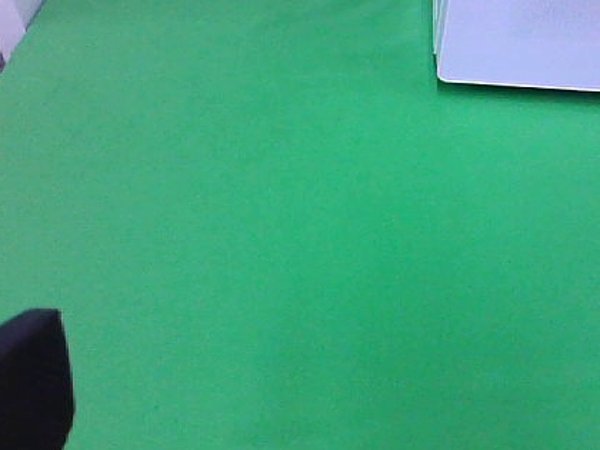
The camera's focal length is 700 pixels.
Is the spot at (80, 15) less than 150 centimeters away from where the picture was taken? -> yes
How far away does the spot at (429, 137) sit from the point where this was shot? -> 52.0 centimeters
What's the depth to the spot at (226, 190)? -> 49.8 centimeters
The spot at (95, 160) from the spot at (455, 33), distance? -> 27.7 centimeters
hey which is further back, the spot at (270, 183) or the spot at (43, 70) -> the spot at (43, 70)
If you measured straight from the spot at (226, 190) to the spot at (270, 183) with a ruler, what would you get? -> 3.1 centimeters
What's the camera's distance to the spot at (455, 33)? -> 50.2 centimeters
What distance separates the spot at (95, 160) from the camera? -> 52.0 centimeters
